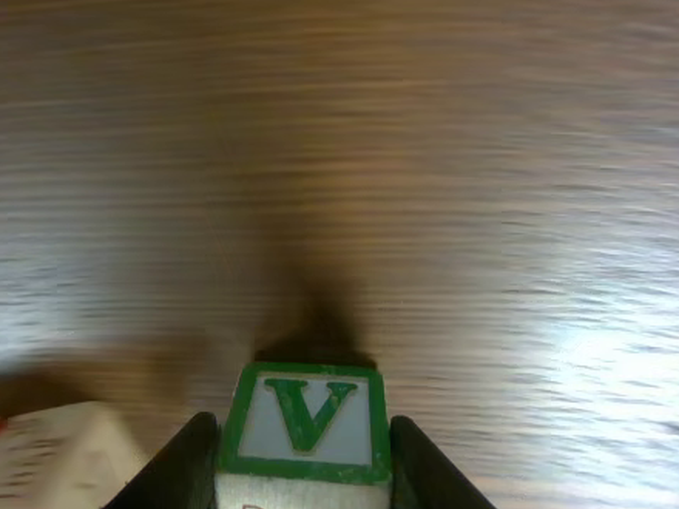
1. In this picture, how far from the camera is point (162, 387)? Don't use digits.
eleven centimetres
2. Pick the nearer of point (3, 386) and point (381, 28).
point (381, 28)
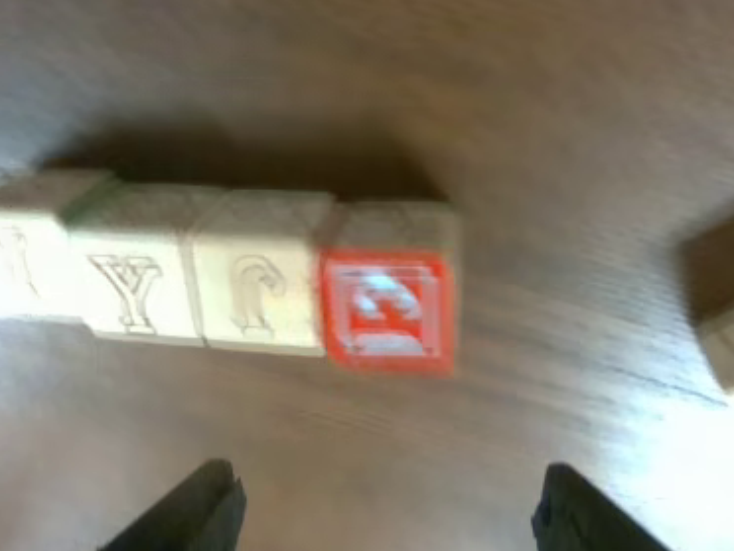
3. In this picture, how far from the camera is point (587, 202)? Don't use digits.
sixteen centimetres
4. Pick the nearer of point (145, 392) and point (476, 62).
point (476, 62)
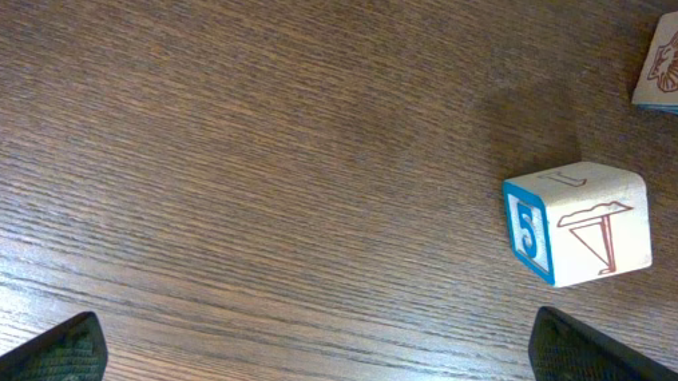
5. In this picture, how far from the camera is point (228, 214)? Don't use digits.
sixteen centimetres
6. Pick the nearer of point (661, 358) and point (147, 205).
point (147, 205)
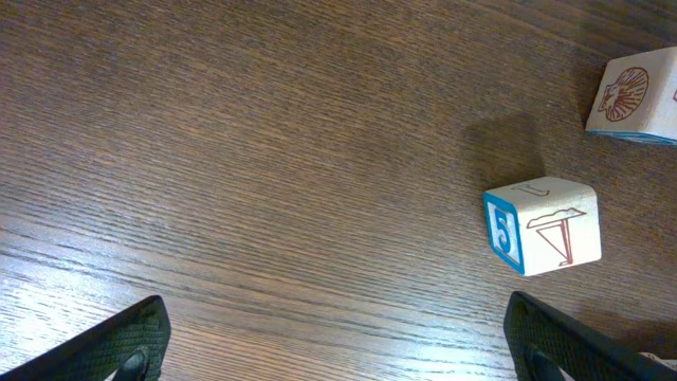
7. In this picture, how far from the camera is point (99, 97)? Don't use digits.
fifteen centimetres
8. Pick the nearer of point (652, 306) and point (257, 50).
point (257, 50)
